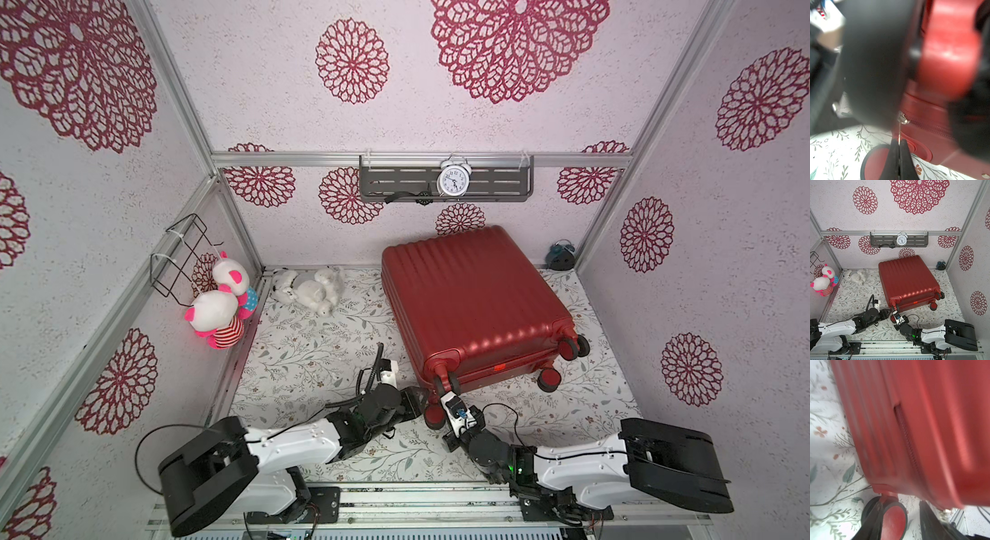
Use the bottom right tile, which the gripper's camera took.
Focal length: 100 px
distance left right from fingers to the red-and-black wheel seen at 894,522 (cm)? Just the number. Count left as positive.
1.3
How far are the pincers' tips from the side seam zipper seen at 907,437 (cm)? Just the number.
6.1
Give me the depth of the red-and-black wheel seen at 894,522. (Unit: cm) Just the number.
13.9
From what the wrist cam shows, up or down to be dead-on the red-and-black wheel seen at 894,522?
down
